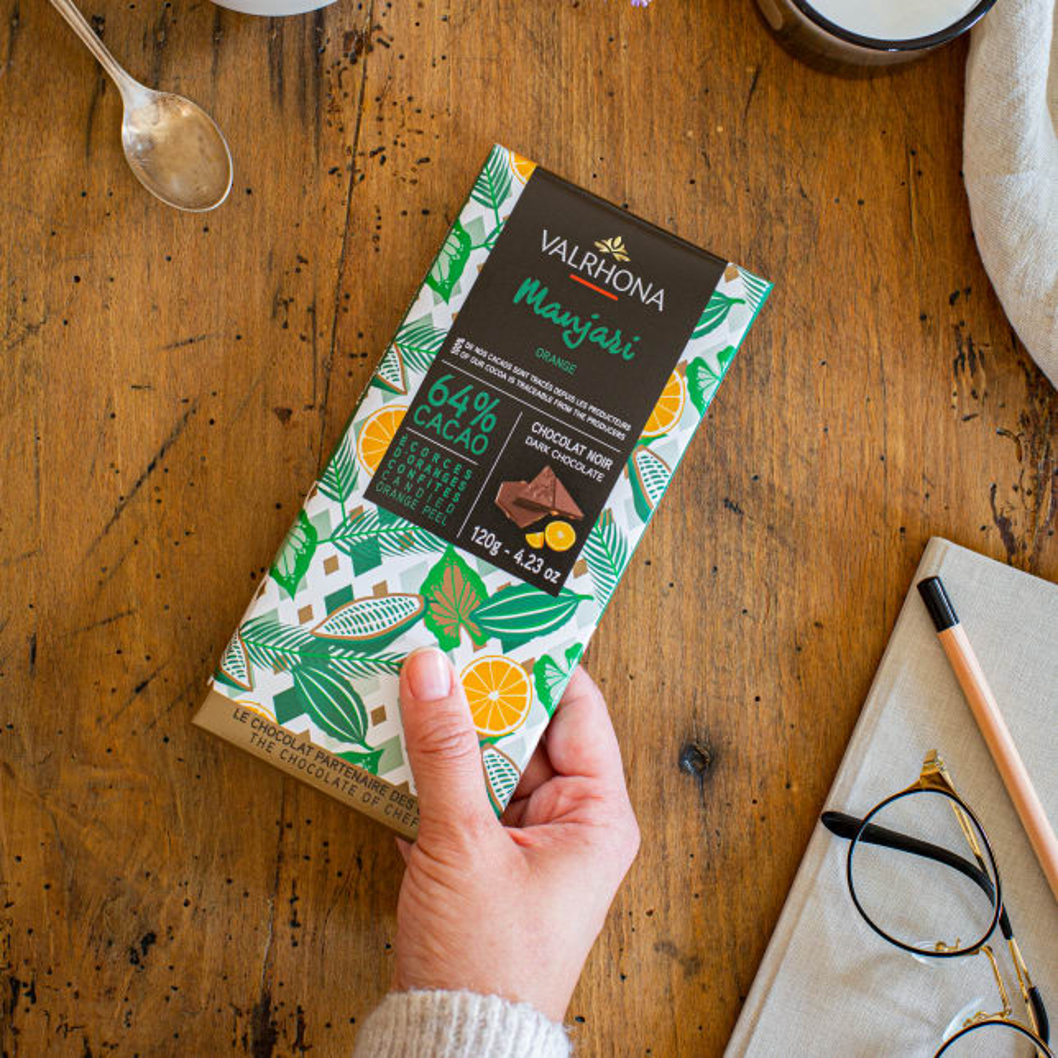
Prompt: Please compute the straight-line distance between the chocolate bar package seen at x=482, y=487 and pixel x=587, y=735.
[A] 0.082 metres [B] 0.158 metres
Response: A

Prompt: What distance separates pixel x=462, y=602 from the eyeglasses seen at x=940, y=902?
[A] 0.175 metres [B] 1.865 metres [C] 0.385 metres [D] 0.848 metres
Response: A

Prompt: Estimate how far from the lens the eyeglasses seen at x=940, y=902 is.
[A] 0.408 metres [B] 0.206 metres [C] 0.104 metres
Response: A

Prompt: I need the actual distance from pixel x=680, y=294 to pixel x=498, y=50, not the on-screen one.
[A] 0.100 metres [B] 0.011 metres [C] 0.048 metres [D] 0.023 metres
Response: A

